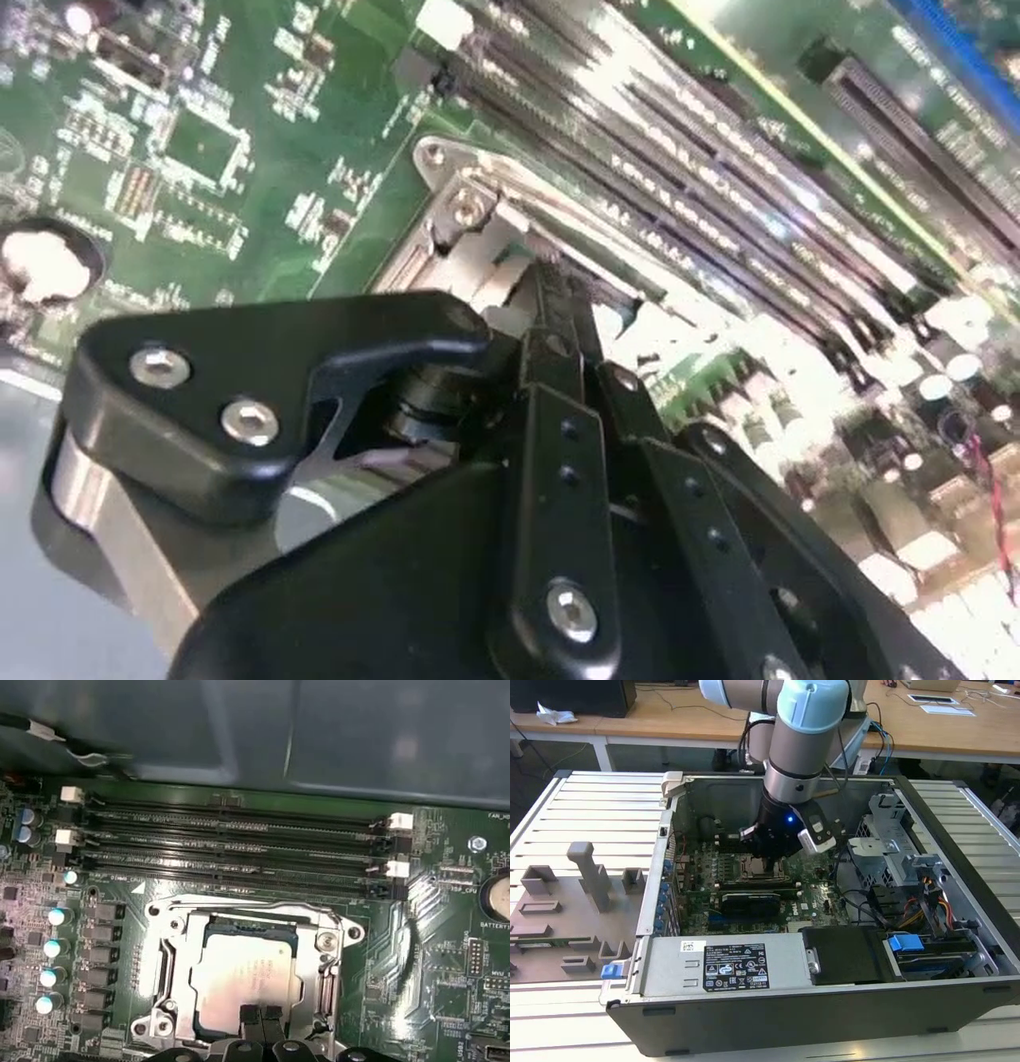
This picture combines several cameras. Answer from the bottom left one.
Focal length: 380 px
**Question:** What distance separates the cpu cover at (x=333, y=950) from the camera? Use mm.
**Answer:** Around 169 millimetres

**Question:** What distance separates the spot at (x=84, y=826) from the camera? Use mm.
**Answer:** Around 174 millimetres

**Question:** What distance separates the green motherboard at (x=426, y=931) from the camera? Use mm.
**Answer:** Around 174 millimetres

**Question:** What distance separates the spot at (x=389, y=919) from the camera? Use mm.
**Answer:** Around 175 millimetres

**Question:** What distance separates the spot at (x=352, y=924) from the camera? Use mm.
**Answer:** Around 174 millimetres

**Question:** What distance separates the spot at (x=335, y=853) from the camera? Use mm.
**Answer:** Around 177 millimetres

